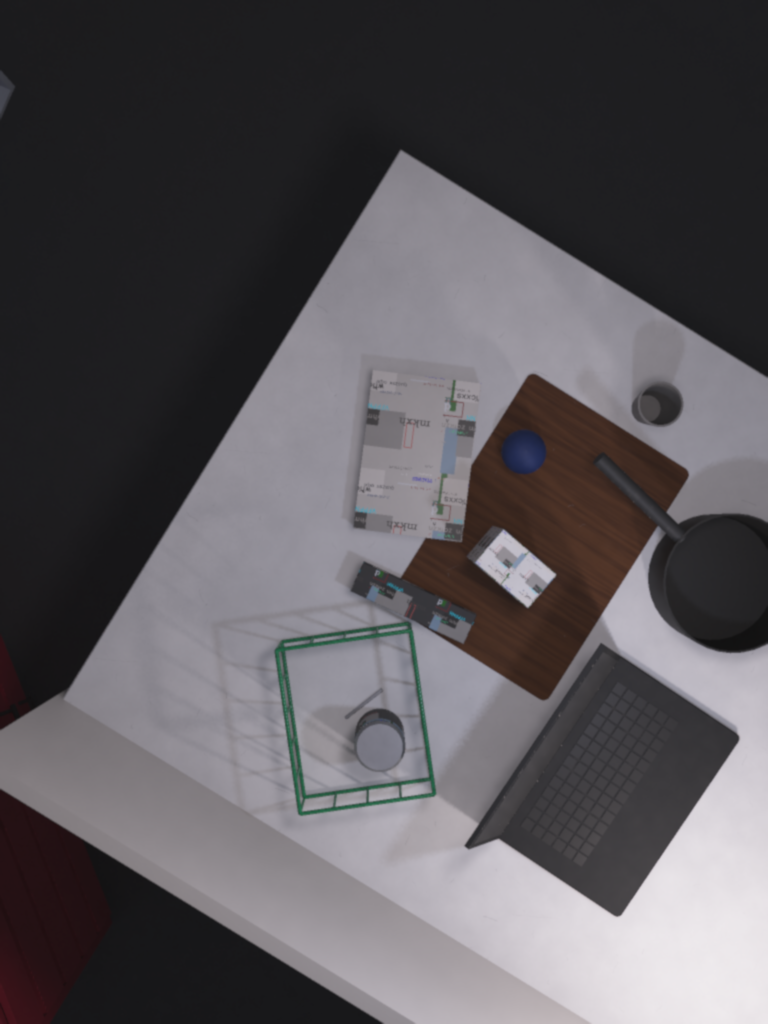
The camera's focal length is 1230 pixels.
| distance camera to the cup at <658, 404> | 186 cm |
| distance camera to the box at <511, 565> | 170 cm |
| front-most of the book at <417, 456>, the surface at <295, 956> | The surface at <295, 956> |
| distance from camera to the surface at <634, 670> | 185 cm |
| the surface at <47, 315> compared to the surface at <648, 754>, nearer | The surface at <648, 754> |
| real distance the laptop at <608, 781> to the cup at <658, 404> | 58 cm |
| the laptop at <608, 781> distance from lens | 186 cm |
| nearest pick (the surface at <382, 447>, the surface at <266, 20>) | The surface at <382, 447> |
